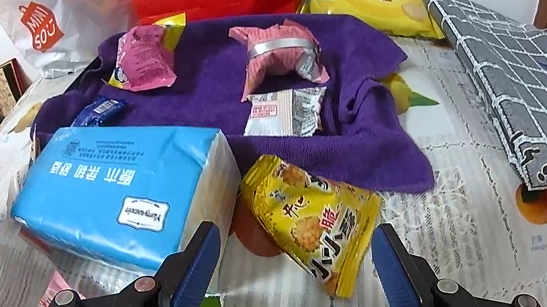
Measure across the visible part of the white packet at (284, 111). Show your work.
Physical span ≈ 5.1 cm
Edges: (251, 111), (319, 111)
Apparent span = 319 − 251 = 68 px
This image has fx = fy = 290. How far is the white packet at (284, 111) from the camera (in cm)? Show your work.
Depth = focal length × physical span / apparent span = 290 × 5.1 / 68 = 21.8 cm
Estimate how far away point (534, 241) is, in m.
0.146
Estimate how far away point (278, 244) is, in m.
0.157
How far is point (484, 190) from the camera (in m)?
0.180
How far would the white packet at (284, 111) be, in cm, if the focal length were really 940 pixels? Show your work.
Depth = focal length × physical span / apparent span = 940 × 5.1 / 68 = 70.5 cm
